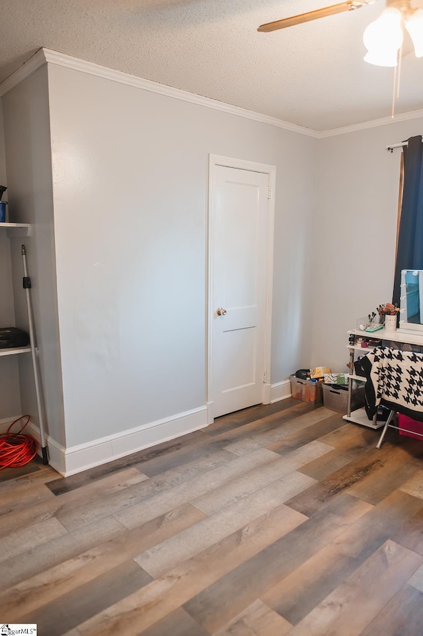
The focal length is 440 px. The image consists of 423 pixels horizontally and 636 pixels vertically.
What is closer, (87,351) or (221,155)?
(87,351)

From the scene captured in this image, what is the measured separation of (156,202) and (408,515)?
2.52m

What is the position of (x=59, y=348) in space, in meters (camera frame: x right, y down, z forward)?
(-0.96, 0.19, 2.76)

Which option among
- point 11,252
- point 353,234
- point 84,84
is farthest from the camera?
point 353,234

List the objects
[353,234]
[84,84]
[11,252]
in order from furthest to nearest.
[353,234]
[11,252]
[84,84]

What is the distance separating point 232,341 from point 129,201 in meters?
1.52

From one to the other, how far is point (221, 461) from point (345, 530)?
99cm

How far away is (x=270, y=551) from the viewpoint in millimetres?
2156

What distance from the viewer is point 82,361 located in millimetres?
2854

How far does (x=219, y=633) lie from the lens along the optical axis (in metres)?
1.70

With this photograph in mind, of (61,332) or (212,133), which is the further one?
(212,133)

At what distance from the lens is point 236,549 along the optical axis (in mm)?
2164

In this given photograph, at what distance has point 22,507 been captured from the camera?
8.23ft

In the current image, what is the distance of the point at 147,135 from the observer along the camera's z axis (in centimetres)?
299

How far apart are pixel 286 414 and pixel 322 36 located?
2.88m

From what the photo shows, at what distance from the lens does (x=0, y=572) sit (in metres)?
2.01

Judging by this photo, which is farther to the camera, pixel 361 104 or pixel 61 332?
pixel 361 104

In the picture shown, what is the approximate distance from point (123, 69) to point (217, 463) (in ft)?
8.73

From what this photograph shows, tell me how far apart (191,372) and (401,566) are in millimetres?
1926

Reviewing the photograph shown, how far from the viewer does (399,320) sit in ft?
12.0

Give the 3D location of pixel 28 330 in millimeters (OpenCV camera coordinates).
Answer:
(-1308, 87, 3121)

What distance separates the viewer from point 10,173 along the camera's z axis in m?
3.10

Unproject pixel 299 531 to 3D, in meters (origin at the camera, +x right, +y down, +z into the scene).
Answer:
(0.47, 1.13, 2.30)
